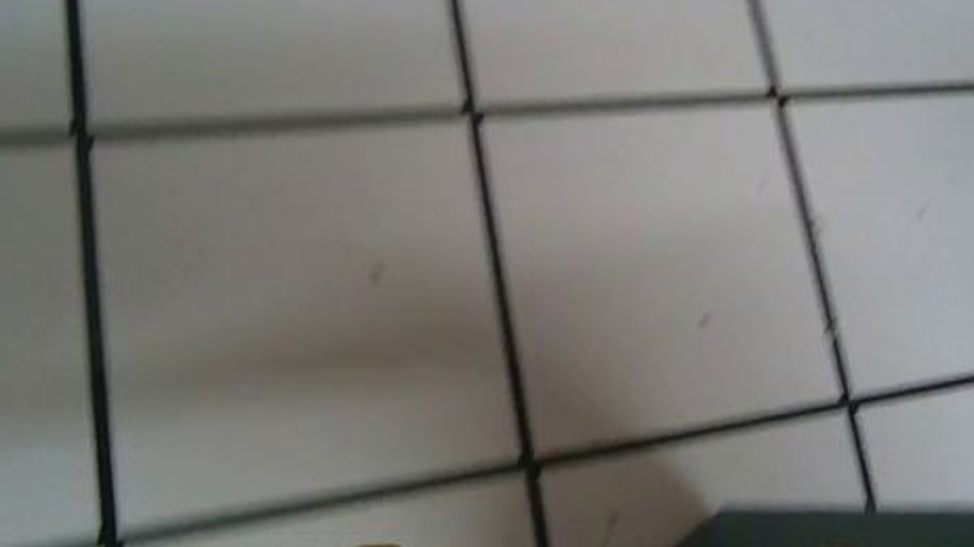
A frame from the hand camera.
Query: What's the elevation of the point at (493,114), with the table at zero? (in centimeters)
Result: 0.0 centimetres
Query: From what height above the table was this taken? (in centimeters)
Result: 22.2 centimetres
